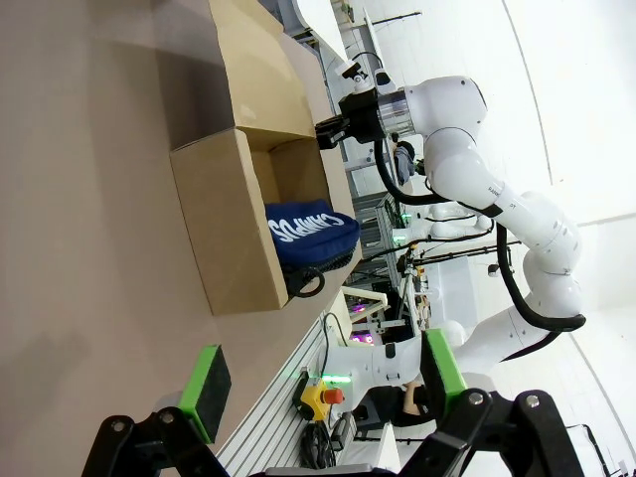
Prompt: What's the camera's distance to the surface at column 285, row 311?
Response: about 53.5 cm

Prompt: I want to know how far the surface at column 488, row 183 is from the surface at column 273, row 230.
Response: about 35.2 cm

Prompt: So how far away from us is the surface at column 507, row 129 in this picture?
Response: about 349.7 cm

